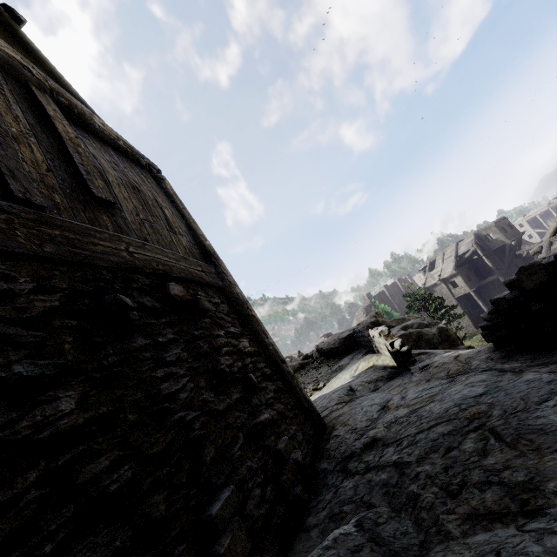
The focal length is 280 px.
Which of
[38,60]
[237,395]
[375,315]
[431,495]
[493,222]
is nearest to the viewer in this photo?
[431,495]

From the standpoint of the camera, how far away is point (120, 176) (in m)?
3.50

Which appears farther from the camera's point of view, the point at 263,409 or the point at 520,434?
the point at 263,409

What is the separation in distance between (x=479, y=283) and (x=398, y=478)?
41.1 meters

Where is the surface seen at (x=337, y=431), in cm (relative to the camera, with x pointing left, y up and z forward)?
(-77, -201, 366)

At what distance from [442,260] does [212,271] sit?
41.5 meters

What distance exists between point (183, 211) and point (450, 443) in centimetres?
459

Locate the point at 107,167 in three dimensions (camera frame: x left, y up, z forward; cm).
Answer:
(206, 134, 336)

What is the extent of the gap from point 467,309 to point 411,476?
133 ft

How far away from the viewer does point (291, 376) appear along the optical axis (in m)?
4.16

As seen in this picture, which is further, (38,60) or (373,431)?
(38,60)

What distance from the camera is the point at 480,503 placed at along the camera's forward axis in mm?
1528

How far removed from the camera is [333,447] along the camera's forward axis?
3275 millimetres

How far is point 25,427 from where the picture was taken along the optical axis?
121cm

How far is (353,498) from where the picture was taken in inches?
86.7

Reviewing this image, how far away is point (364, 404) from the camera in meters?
4.04

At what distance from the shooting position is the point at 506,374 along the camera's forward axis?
2.72 metres

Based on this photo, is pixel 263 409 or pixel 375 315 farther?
pixel 375 315

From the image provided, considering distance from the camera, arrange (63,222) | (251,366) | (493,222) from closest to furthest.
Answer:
(63,222) → (251,366) → (493,222)

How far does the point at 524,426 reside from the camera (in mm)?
1873

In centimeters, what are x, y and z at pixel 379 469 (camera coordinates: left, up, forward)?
(-85, -160, 234)

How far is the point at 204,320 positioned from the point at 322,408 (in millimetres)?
3092

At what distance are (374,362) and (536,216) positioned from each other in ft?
232
